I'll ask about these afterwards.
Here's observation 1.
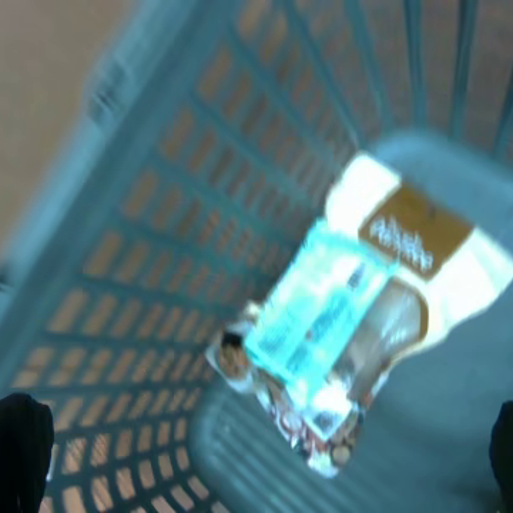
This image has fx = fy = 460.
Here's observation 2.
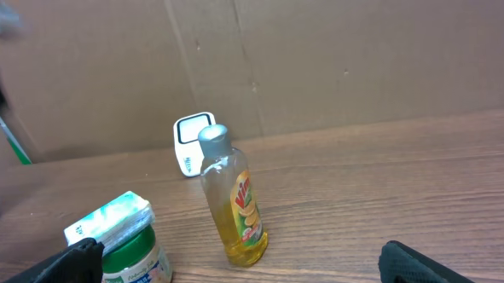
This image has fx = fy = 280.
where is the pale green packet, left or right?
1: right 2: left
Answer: 2
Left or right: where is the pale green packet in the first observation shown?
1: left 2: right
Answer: 2
